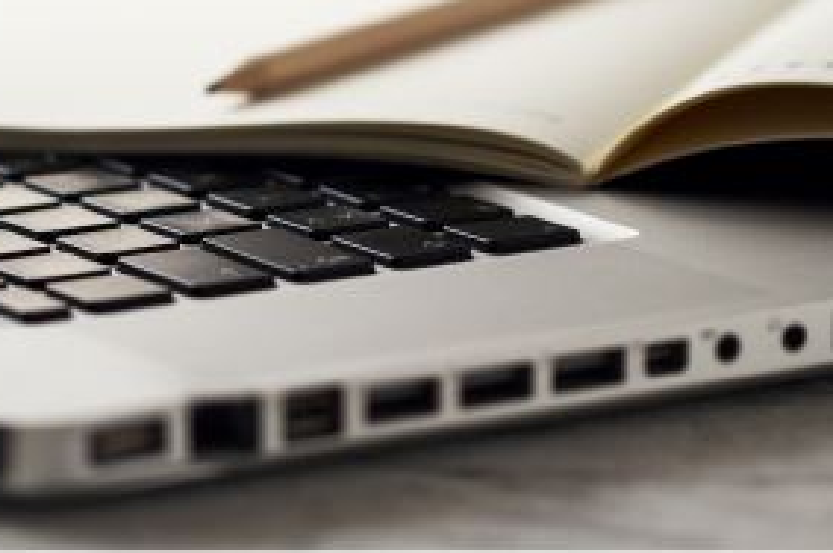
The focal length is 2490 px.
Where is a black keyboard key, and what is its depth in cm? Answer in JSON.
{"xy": [289, 254], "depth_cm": 43.9}
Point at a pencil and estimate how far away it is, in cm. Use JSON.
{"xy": [493, 4], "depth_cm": 54.7}
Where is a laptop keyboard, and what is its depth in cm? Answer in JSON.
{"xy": [163, 225], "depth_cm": 45.6}
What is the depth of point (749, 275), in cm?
43.7
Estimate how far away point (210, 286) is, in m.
0.426
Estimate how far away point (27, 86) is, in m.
0.514
